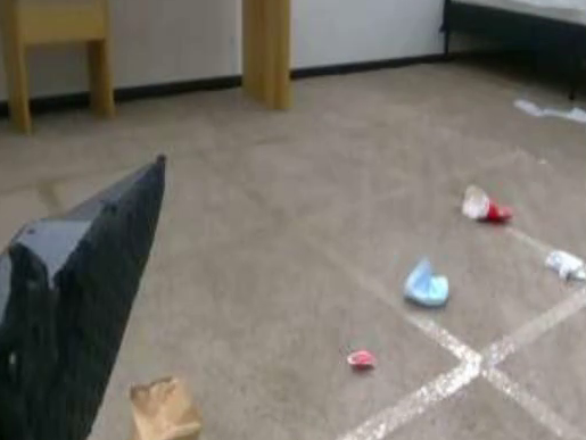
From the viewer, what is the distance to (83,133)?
2216 mm

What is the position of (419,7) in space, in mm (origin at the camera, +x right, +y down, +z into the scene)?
(825, -1042, 3494)

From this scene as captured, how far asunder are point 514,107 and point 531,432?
211.3 cm

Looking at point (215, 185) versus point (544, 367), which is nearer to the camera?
point (544, 367)

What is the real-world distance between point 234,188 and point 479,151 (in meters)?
1.026

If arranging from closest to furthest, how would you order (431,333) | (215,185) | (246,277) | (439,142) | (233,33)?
(431,333) < (246,277) < (215,185) < (439,142) < (233,33)

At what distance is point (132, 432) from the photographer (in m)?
0.867

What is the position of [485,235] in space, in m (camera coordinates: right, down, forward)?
(0.564, 0.033, 1.576)

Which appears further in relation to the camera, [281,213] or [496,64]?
[496,64]

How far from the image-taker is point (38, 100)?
2423 millimetres

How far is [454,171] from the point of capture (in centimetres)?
201.1

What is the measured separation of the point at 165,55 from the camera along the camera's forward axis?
268.1 cm

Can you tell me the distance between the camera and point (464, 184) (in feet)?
6.253

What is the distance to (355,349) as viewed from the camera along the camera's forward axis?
114.4 cm

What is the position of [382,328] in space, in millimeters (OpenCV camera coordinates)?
(199, 175, 1204)

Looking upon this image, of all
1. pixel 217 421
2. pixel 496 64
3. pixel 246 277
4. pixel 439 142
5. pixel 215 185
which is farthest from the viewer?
pixel 496 64

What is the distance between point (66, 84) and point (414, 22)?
2.113 metres

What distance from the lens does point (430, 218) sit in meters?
1.671

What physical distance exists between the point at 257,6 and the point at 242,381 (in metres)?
1.856

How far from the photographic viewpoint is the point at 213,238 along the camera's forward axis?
1533 mm

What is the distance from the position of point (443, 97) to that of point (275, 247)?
1746 mm

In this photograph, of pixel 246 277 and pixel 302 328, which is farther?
pixel 246 277

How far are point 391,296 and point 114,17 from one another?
179.5 centimetres
